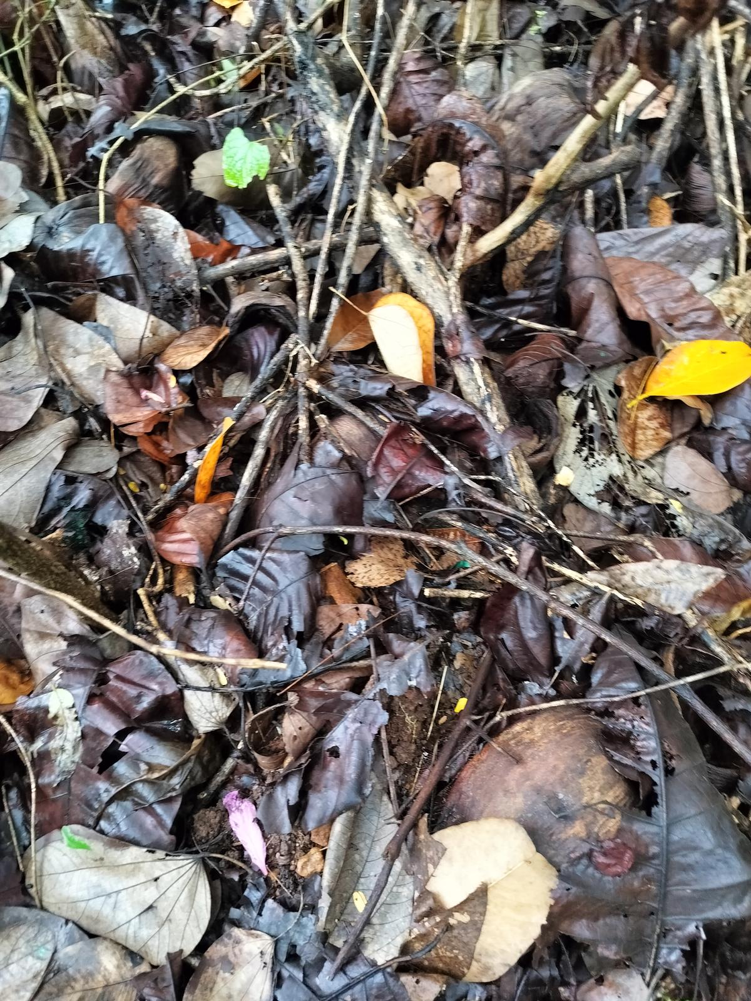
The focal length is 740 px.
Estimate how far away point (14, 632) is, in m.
0.476
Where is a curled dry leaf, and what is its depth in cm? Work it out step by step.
Position in the image: (124, 892)
Edge pixels: (26, 854), (206, 924)
Apparent size = √((206 - 26)² + (924 - 854)²) = 193 px
Real size ≈ 11.2 cm
Distance from the camera = focal length × real size / apparent size = 740 × 11.2 / 193 = 42.9 cm
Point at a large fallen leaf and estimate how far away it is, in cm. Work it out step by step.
Position in the image: (363, 876)
Edge pixels: (373, 776), (373, 962)
Apparent size = 962 - 776 = 186 px
Real size ≈ 10.5 cm
Distance from the camera = focal length × real size / apparent size = 740 × 10.5 / 186 = 41.8 cm
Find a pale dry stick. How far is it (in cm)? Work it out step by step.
Position in the image: (300, 316)
Edge pixels: (275, 184), (308, 463)
Apparent size = √((308 - 275)² + (463 - 184)²) = 281 px
Real size ≈ 19.6 cm
Distance from the camera = focal length × real size / apparent size = 740 × 19.6 / 281 = 51.6 cm
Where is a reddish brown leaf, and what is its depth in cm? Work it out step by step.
Position in the image: (665, 303)
Edge pixels: (606, 263), (736, 340)
Apparent size = √((736 - 606)² + (340 - 263)²) = 151 px
Real size ≈ 10.8 cm
Distance from the camera = focal length × real size / apparent size = 740 × 10.8 / 151 = 52.9 cm
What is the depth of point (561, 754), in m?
0.427
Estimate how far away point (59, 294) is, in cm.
55.4
